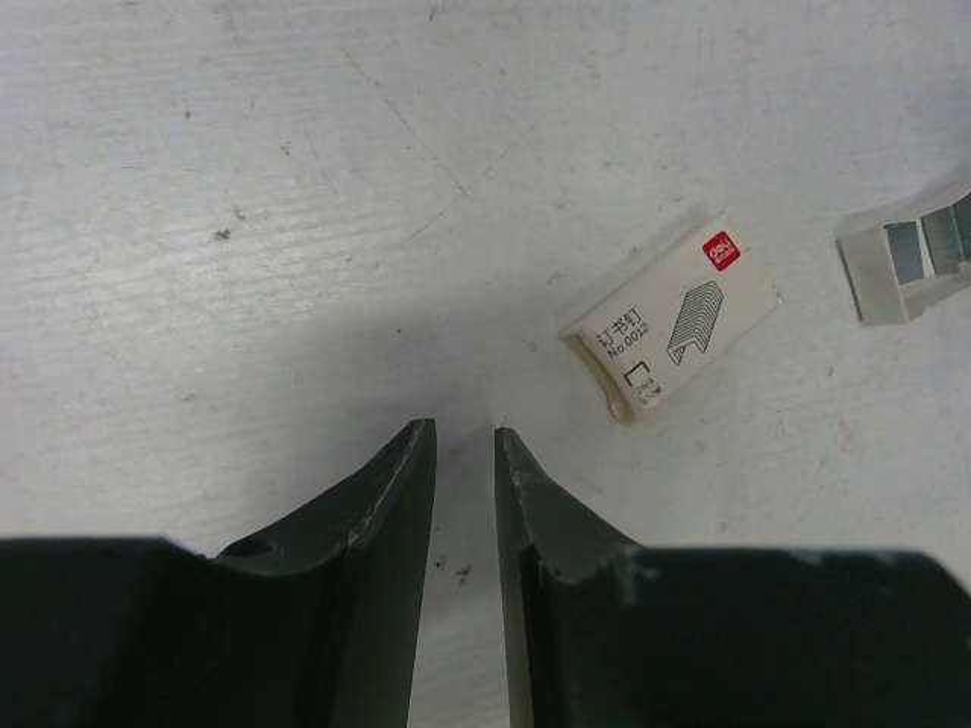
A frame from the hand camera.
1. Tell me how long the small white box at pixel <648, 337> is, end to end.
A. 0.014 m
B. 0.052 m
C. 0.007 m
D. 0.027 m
B
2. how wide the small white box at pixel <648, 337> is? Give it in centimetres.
2.9 cm
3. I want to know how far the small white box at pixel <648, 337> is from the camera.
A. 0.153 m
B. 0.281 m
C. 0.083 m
A
